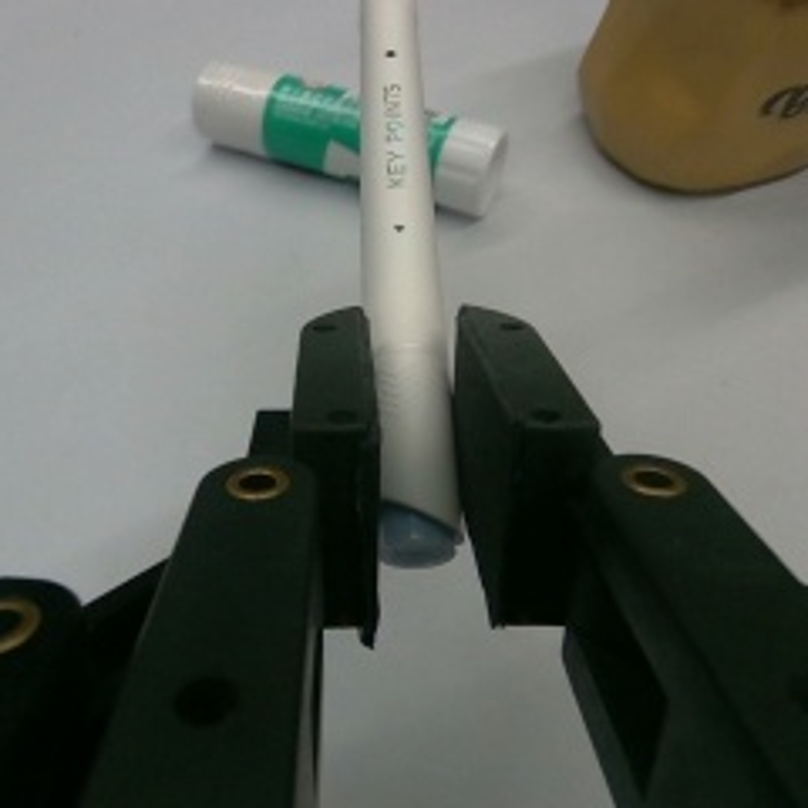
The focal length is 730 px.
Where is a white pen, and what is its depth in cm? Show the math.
Position in the image: (398, 186)
Endpoints: (361, 286), (435, 281)
Span in the image = √((435 - 361)² + (286 - 281)²) = 74 px
Physical span ≈ 1.1 cm
Depth = focal length × physical span / span in the image = 730 × 1.1 / 74 = 10.9 cm
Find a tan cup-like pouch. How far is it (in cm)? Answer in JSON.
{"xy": [738, 85], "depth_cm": 19.1}
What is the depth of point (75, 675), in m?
0.061
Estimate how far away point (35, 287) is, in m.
0.210
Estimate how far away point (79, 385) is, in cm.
18.9
